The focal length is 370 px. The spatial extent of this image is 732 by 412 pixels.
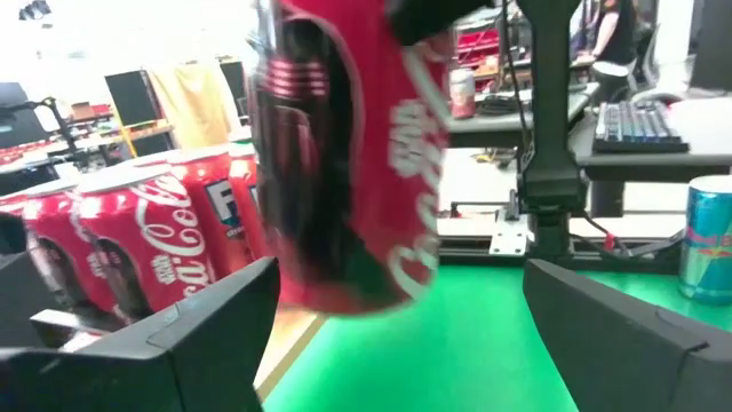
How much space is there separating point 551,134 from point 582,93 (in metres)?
0.728

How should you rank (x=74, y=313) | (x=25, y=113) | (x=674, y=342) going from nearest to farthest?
1. (x=674, y=342)
2. (x=74, y=313)
3. (x=25, y=113)

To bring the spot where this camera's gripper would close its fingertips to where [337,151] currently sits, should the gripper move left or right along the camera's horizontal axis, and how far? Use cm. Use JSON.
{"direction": "left", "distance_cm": 1.9}

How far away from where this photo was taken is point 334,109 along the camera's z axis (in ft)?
0.315

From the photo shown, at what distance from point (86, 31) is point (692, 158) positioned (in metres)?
5.910

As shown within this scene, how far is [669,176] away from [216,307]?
0.856 m

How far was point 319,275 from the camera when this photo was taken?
0.115 m

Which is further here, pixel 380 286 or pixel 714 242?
pixel 714 242

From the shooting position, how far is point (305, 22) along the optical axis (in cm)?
8.9

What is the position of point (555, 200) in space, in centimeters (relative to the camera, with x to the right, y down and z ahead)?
(24.8, -1.1, 49.2)

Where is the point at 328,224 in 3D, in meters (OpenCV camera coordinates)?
(-0.012, 0.005, 0.108)

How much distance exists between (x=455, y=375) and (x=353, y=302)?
12.60 inches

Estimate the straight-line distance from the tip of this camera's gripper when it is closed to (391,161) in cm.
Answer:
3.3

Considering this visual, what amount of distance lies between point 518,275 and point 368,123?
49.8 cm

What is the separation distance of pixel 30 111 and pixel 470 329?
3312mm

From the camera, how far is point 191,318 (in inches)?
2.68

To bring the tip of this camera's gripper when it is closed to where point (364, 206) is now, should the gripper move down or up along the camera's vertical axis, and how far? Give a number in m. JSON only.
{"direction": "up", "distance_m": 0.020}

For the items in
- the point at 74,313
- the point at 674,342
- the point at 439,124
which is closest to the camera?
the point at 674,342

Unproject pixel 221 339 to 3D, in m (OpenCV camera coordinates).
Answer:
(-0.030, 0.026, 0.074)

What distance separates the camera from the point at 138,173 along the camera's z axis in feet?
0.799

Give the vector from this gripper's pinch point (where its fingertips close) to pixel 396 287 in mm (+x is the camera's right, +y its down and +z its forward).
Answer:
(-1, 6, 9)

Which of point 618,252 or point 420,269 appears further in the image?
point 618,252

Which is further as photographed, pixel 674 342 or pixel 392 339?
pixel 392 339

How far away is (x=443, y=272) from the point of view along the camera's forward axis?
57.5cm

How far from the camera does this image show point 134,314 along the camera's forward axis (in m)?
0.251

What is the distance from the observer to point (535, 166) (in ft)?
1.584

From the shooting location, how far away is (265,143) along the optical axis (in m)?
0.106
